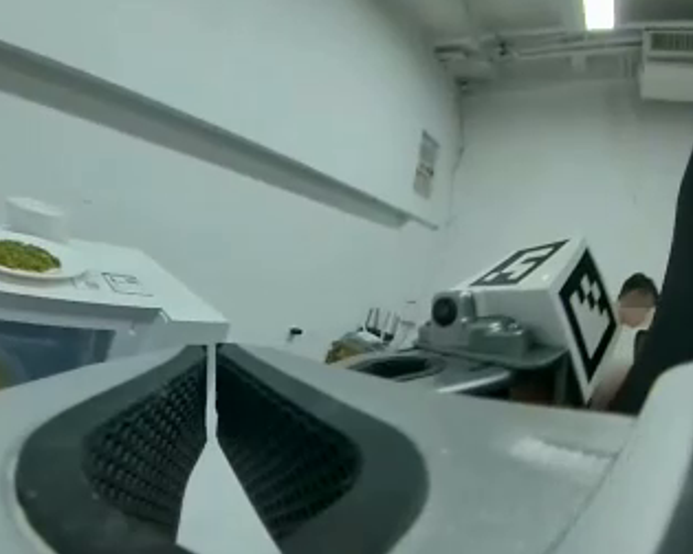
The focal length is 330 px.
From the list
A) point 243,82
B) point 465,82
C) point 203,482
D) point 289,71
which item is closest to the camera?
point 203,482

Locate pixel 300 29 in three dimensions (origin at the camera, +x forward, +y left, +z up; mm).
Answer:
(1546, 167, 1372)

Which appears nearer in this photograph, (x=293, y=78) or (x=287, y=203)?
(x=293, y=78)

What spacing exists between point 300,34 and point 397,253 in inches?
85.62

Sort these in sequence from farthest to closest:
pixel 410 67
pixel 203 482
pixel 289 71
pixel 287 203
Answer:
pixel 410 67
pixel 287 203
pixel 289 71
pixel 203 482

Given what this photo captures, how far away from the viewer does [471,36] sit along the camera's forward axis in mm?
2543

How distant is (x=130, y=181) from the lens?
120.4 cm

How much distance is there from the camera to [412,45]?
8.375 feet

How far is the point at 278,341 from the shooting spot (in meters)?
2.360

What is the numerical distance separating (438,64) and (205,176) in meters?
2.764

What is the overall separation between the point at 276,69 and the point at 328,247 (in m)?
1.312

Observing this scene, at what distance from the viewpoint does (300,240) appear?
7.232ft

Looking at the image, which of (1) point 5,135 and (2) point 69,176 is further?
(2) point 69,176

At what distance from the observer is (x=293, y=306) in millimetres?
2366

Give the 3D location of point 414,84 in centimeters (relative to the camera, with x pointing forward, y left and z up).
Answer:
(268.8, -68.8, 160.0)

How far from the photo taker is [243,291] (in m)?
1.954

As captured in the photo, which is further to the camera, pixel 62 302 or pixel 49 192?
pixel 49 192

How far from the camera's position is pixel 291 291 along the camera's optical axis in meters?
2.297

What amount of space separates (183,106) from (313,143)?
2.859ft

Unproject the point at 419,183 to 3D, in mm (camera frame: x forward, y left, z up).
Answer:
(3102, -689, 822)

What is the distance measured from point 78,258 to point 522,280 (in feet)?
1.398

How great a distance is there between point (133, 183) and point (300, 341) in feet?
5.605

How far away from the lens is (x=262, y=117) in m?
1.524
